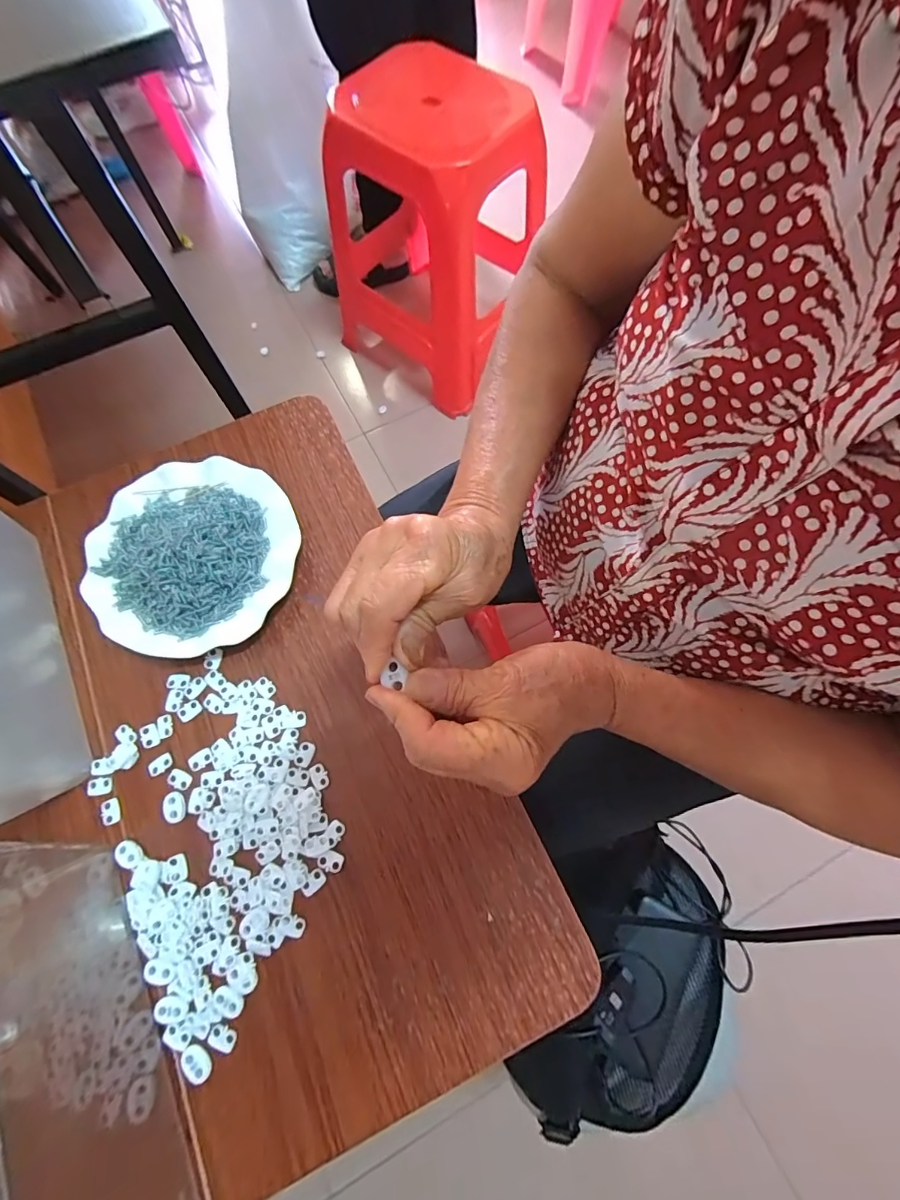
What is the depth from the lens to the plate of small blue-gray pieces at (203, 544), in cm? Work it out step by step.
Edges: (83, 547), (301, 547)
True span across the line of sight ≈ 19.3 cm
Span in pixels = 301 - 83 = 218 px
Focal length ≈ 470 px
Distance from the camera = focal length × true span / span in pixels = 470 × 19.3 / 218 = 41.6 cm
